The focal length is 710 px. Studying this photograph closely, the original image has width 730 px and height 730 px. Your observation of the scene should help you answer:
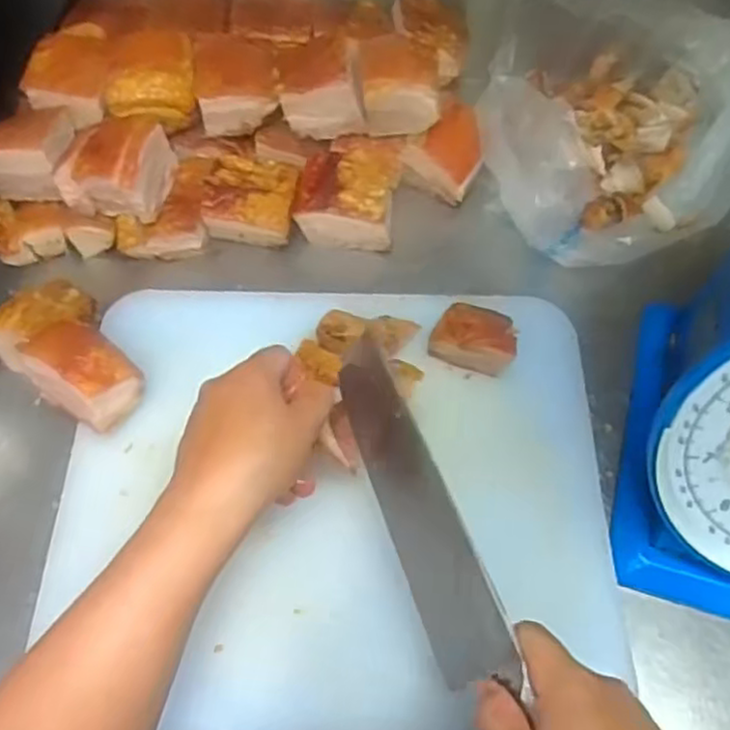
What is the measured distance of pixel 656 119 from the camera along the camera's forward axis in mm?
730

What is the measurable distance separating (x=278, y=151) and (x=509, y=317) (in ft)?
0.898

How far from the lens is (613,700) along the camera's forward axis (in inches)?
12.87

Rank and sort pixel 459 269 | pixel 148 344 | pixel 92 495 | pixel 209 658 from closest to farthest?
pixel 209 658 < pixel 92 495 < pixel 148 344 < pixel 459 269

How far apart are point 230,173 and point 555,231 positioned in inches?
11.71

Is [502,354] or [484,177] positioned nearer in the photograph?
[502,354]

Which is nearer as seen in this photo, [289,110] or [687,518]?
[687,518]

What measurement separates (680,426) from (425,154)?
350 mm

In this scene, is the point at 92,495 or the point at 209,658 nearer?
the point at 209,658

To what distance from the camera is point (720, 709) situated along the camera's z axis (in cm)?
47.2

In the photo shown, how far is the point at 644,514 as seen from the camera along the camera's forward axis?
52.5cm

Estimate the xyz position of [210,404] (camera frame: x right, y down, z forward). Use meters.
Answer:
(-0.088, 0.022, 0.401)

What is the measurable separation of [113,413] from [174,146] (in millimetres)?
272

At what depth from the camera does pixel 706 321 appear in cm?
52.6

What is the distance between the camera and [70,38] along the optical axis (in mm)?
634

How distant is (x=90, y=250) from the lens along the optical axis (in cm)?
65.8

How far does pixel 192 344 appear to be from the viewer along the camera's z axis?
0.573 metres

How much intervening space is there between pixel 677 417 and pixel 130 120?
506 millimetres

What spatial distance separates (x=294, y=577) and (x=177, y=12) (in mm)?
547

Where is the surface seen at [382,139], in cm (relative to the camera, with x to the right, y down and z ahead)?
(1.7, -21.4, 67.3)

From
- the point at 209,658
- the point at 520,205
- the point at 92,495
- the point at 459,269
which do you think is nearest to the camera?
the point at 209,658

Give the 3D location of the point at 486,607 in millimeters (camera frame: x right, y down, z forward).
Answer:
(65, 131, 381)

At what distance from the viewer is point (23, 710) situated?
0.986ft
